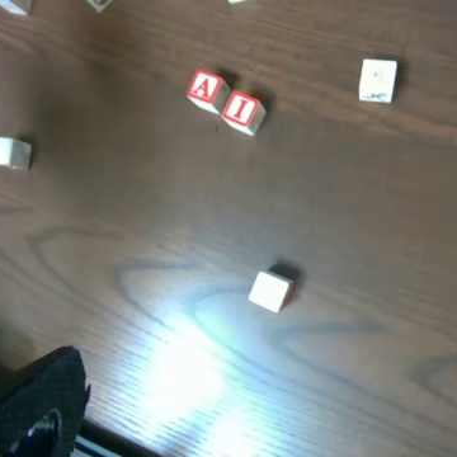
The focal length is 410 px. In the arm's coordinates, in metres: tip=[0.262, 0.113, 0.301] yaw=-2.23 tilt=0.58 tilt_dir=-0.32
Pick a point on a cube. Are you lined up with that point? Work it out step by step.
Cube: pixel (206, 88)
Where the gripper would land: (342, 298)
Offset right in the image ≈ -0.130 m
Offset up in the image ≈ 0.208 m
Image right, in the arm's axes = (cos(yaw), sin(yaw)) = (cos(-2.23), sin(-2.23)) = (-0.612, -0.790)
Image up, in the arm's axes = (-sin(yaw), cos(yaw)) = (0.790, -0.612)
Move = offset right × image right + offset up × image up = -0.130 × (-0.612, -0.790) + 0.208 × (0.790, -0.612) = (0.244, -0.025) m
Target = tip + move = (0.262, 0.113) + (0.244, -0.025) = (0.506, 0.088) m
Length of the move = √(0.244² + (-0.025)²) = 0.245 m
Lined up (within 0.02 m)? 0.245 ≥ 0.02, so no
